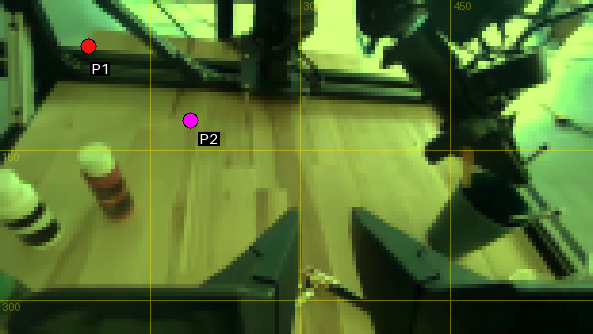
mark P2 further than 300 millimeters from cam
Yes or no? Yes
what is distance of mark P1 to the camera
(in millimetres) 554
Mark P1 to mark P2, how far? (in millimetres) 274
